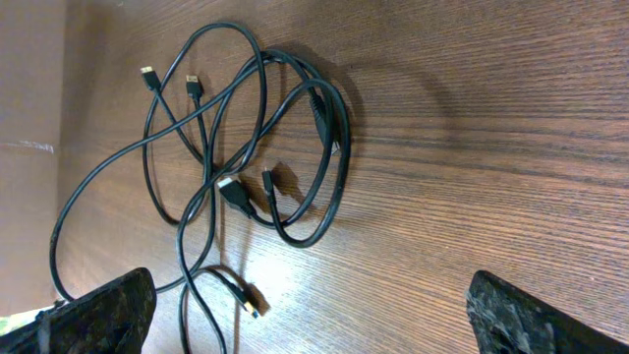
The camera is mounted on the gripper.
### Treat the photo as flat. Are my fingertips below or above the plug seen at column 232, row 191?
below

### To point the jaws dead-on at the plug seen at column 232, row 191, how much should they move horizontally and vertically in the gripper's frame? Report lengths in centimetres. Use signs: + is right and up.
-8, -7

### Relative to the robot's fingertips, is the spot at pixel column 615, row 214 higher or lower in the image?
higher

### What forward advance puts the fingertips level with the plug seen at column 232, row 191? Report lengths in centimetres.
19

